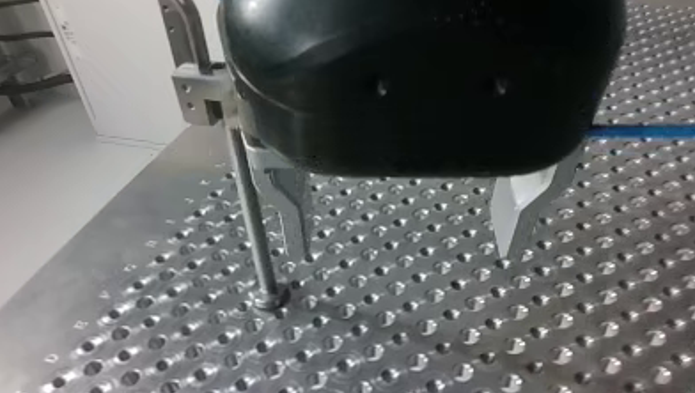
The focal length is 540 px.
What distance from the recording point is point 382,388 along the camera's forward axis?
0.229 metres

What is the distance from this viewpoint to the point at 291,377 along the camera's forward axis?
0.236 m

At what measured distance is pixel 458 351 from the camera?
24.1 centimetres

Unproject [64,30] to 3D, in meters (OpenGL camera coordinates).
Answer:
(-0.757, 0.444, -1.490)

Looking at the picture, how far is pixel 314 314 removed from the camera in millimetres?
263

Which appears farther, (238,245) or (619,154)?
(619,154)

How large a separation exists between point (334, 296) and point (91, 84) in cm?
153.5

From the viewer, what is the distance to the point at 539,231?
0.981 feet

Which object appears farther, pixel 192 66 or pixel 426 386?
pixel 426 386

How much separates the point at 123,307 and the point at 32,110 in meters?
1.913

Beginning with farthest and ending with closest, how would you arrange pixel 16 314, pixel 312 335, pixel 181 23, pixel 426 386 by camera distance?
pixel 16 314 > pixel 312 335 > pixel 426 386 > pixel 181 23

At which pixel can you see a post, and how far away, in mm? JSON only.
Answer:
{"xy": [252, 225], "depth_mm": 240}

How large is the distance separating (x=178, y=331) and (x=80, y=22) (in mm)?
1444

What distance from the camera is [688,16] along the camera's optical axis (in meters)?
0.515

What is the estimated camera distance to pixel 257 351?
24.9cm

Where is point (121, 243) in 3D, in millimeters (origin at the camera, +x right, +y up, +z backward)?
(-130, -27, -314)

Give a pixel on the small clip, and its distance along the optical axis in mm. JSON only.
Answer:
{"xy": [195, 92], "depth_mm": 195}

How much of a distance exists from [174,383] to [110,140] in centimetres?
161.9

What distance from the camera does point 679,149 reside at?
349 millimetres
